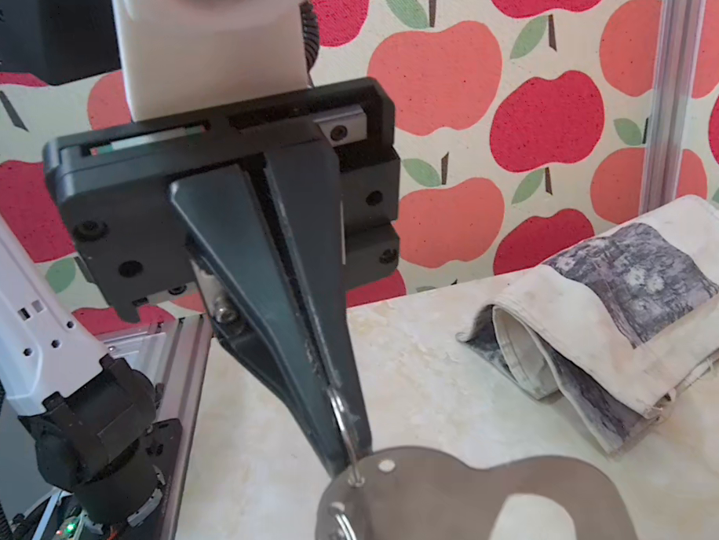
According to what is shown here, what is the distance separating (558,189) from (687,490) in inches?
18.98

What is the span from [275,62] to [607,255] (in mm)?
561

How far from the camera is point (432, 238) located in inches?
32.29

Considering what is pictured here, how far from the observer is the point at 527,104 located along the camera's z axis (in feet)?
2.431

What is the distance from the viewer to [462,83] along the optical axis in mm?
718

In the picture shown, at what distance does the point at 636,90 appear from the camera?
74.7 cm

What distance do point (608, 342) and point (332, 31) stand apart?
0.476 meters

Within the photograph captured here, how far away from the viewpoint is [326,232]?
0.443 ft

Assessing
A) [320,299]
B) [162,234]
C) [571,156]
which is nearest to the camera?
[320,299]

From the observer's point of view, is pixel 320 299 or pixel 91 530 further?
pixel 91 530

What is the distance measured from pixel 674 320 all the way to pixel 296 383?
0.577 m

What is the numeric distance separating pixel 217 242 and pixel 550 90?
2.355 feet

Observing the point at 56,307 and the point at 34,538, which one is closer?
the point at 56,307

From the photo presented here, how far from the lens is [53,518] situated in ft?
1.683

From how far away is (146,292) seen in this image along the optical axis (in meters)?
0.166

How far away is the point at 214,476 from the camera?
559mm

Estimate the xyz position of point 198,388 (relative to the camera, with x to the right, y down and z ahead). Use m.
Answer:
(-0.192, 0.137, 0.684)

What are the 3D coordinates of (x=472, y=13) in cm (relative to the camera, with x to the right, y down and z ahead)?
(15.1, -31.0, 68.0)

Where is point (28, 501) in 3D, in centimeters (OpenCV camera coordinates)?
(-30.9, 20.7, 54.6)

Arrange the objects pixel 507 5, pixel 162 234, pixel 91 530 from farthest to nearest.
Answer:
pixel 507 5 > pixel 91 530 > pixel 162 234

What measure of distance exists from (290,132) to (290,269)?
3.9 cm

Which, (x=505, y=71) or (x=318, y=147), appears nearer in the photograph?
(x=318, y=147)

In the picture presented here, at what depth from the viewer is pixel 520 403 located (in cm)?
56.1
